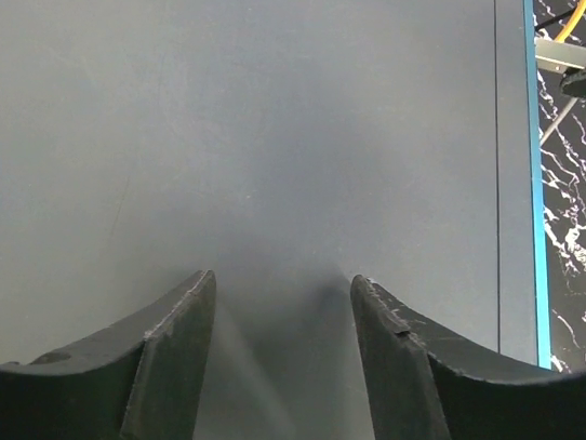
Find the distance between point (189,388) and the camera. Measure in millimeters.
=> Point (189,388) sits about 105 millimeters away.
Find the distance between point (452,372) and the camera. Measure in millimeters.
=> Point (452,372) sits about 61 millimeters away.
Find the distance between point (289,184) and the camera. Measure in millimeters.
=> Point (289,184) sits about 166 millimeters away.
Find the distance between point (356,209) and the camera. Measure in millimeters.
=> Point (356,209) sits about 168 millimeters away.
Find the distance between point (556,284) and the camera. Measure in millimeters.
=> Point (556,284) sits about 522 millimeters away.
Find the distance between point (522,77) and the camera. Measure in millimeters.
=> Point (522,77) sits about 206 millimeters away.
